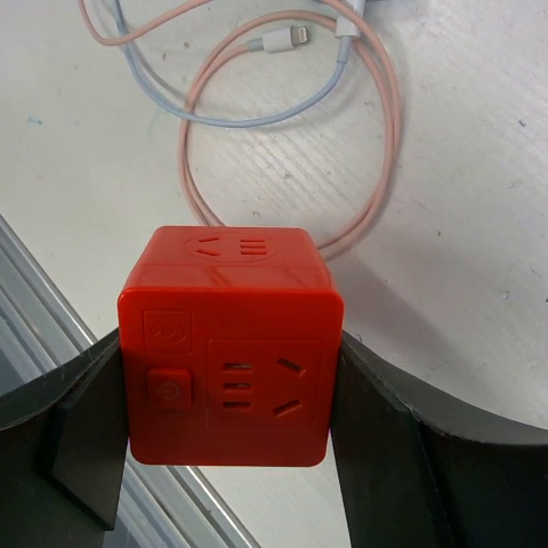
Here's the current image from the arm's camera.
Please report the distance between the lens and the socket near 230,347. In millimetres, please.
118 mm.
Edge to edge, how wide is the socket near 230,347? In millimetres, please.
58 mm.
